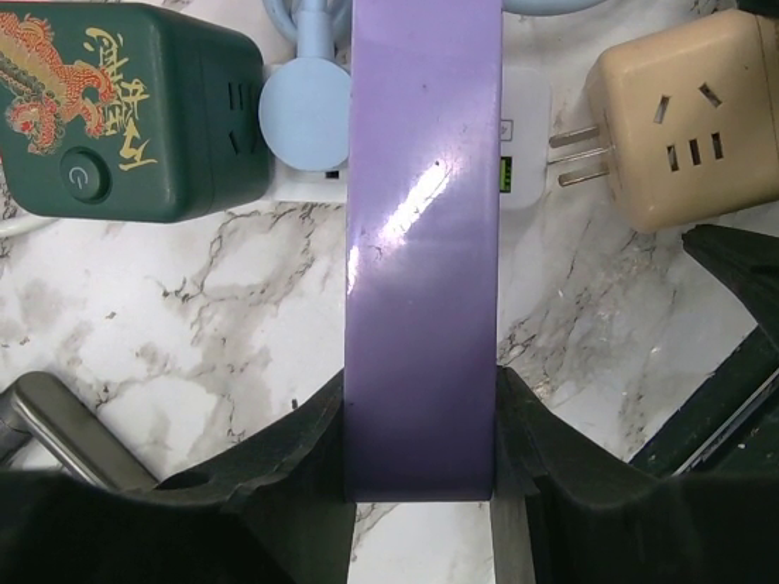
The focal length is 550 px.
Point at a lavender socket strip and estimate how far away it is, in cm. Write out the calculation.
Location: (428, 19)
Edge pixels: (347, 230), (497, 233)
Size in the image = √((497 − 347)² + (233 − 230)²) = 150 px
True size ≈ 3.0 cm
Depth = focal length × true size ÷ size in the image = 550 × 3.0 ÷ 150 = 11.0 cm
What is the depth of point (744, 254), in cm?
15.8
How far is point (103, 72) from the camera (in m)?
0.143
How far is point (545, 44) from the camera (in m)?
0.209
